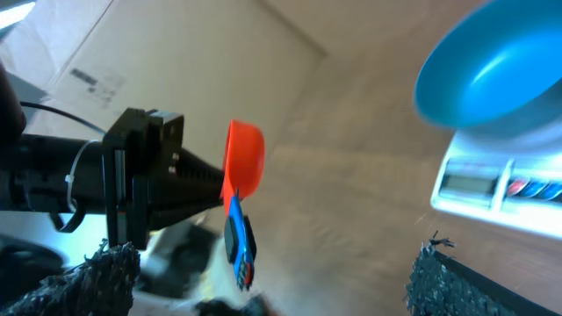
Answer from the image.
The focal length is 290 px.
### Calculate the distance from pixel column 383, row 247 to pixel column 290, row 114.
(A) 71.5 centimetres
(B) 38.0 centimetres
(A) 71.5 centimetres

### Calculate the distance from pixel column 361, row 73 to pixel column 335, row 147.
(A) 74.7 centimetres
(B) 40.3 centimetres
(C) 21.7 centimetres
(C) 21.7 centimetres

### Calculate the distance from pixel column 431, row 202 to pixel column 67, row 222.
(A) 138.5 centimetres
(B) 74.2 centimetres
(C) 258.5 centimetres
(D) 39.7 centimetres
(D) 39.7 centimetres

